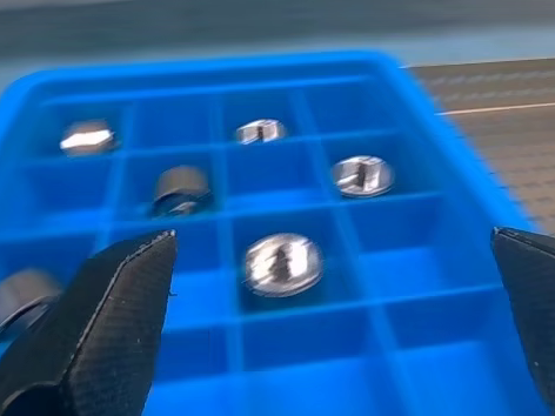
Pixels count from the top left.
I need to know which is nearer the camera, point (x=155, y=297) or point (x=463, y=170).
point (x=155, y=297)
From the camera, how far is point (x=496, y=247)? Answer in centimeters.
approx. 9.9 centimetres
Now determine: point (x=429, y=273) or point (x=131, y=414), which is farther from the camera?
point (x=429, y=273)
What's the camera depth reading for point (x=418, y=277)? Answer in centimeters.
approx. 21.4 centimetres
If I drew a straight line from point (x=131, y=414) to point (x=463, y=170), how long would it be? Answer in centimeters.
approx. 17.8 centimetres
